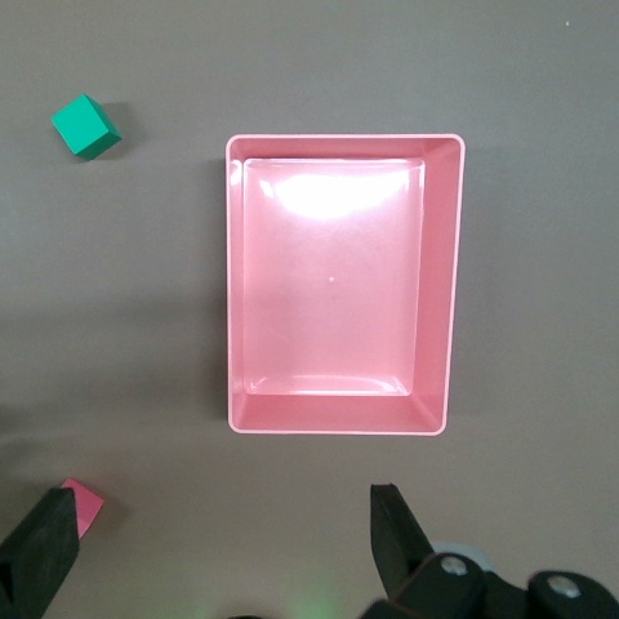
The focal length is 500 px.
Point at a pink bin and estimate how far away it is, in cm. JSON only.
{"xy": [338, 285], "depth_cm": 63.0}
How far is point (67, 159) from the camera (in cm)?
61.8
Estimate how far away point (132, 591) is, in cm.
73.3
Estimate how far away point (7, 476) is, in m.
0.706
